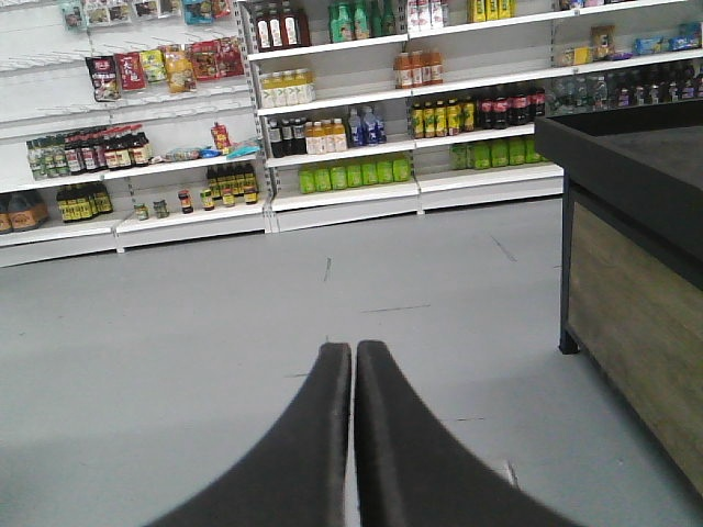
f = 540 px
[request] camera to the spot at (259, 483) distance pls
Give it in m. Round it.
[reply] 0.08 meters
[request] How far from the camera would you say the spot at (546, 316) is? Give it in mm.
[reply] 1974 millimeters
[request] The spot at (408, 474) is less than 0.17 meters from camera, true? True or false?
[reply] true
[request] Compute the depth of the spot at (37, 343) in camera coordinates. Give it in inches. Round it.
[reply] 90 inches
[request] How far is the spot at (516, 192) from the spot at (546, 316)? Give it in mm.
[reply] 1403 millimeters
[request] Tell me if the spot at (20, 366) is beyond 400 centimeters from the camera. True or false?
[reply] false
